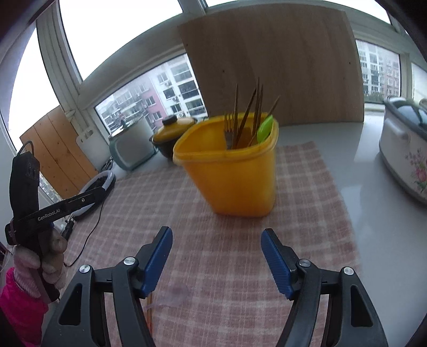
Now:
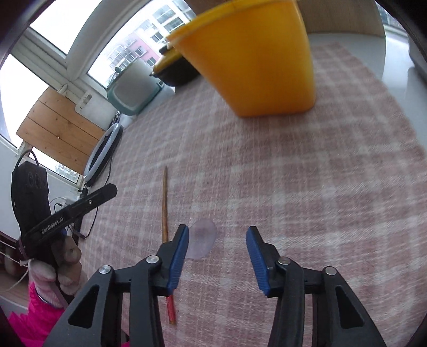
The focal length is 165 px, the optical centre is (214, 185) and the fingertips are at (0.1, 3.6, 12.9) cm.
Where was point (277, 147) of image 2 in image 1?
[235, 243]
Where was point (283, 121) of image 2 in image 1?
[244, 223]
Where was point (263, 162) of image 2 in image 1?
[224, 252]
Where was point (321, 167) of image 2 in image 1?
[262, 260]
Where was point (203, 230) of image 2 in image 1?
[179, 289]
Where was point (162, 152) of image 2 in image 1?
[151, 222]
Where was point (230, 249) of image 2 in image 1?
[195, 303]
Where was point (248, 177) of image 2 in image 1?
[212, 260]
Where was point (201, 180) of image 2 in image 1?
[180, 255]
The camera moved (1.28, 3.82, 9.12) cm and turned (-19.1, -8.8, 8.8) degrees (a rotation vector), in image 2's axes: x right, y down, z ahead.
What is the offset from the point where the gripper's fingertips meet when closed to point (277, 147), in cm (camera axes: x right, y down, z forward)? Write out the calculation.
Match in image 1: (235, 243)
Lens distortion: too large to triangulate
Depth ≈ 16.3 cm
Right of the camera ≈ 6.7 cm
Down from the camera ≈ -4.1 cm
Offset = (right, down, depth) - fingertips = (6.7, -4.1, 16.3) - (0.1, 3.6, 12.9) = (6.6, -7.7, 3.4) cm
Is that point where the fingertips would close? no
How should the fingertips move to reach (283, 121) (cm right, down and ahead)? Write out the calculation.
Match in image 1: (244, 223)
Lens distortion: too large to triangulate
Depth ≈ 17.2 cm
Right of the camera ≈ 8.1 cm
Down from the camera ≈ -7.6 cm
Offset = (right, down, depth) - fingertips = (8.1, -7.6, 17.2) - (0.1, 3.6, 12.9) = (8.0, -11.2, 4.3) cm
Is that point where the fingertips would close? no
